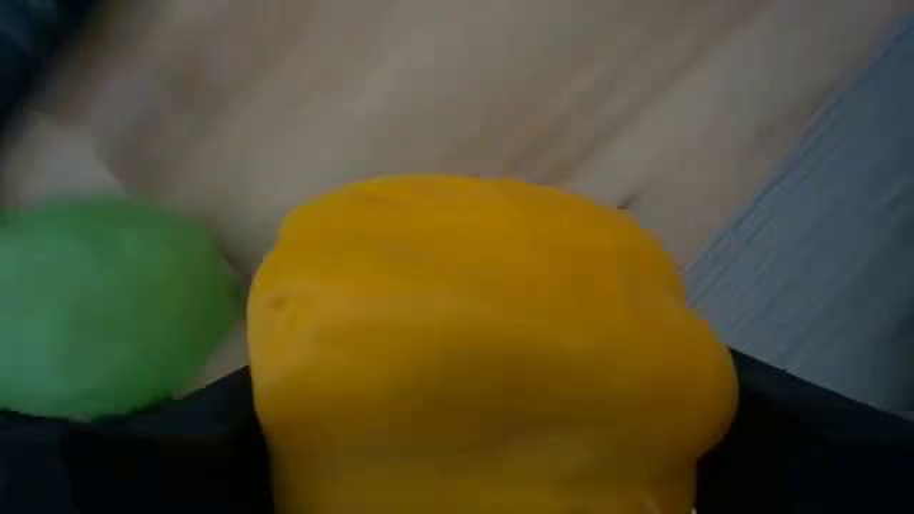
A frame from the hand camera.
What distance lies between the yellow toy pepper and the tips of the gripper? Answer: ~48 millimetres
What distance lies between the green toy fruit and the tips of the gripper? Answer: ~138 millimetres
